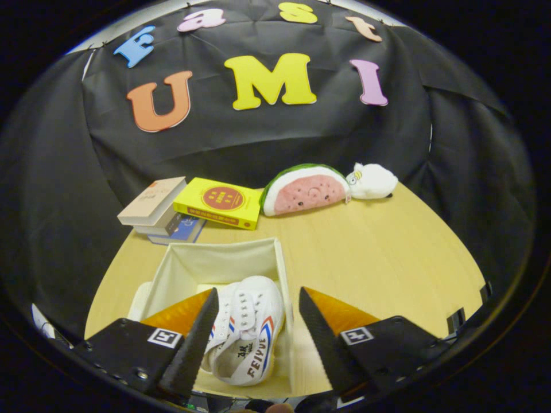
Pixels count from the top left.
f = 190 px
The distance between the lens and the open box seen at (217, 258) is 28.9 centimeters.
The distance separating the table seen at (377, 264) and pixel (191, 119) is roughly 87.5 centimeters.
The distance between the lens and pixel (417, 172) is 85.9 centimeters.
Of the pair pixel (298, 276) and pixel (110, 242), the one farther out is pixel (110, 242).
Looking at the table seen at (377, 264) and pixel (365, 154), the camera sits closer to the table seen at (377, 264).
